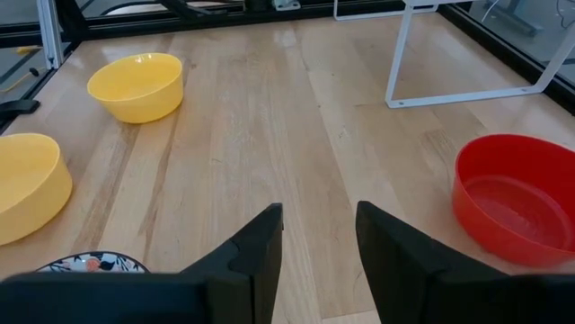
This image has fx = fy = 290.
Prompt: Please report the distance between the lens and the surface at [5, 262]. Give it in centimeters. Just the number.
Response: 25.4

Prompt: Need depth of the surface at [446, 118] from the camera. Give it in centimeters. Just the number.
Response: 36.0

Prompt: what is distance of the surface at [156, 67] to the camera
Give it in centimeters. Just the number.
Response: 42.5

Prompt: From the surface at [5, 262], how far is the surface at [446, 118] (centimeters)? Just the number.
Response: 47.9

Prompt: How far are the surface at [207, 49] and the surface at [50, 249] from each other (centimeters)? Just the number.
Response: 39.5

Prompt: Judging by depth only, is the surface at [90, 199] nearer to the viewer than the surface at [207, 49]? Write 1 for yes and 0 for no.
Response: 1

